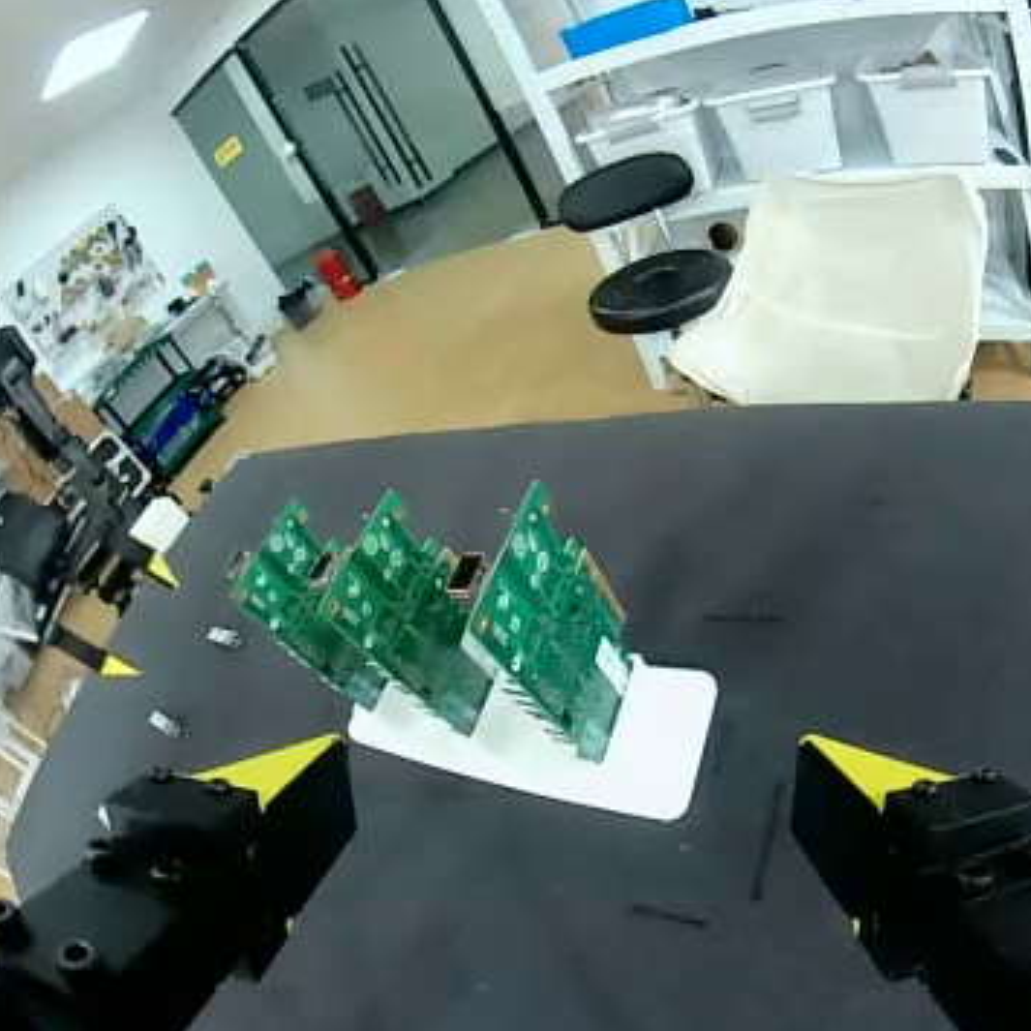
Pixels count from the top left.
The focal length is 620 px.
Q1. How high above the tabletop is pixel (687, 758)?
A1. 0 cm

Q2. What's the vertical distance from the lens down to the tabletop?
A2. 28 cm

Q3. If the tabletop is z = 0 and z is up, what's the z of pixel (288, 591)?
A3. 12 cm

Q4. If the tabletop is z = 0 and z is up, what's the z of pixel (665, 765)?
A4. 0 cm

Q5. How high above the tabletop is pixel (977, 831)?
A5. 19 cm

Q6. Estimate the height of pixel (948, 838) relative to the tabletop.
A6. 19 cm

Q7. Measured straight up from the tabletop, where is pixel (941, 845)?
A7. 19 cm

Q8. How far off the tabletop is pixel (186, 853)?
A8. 23 cm

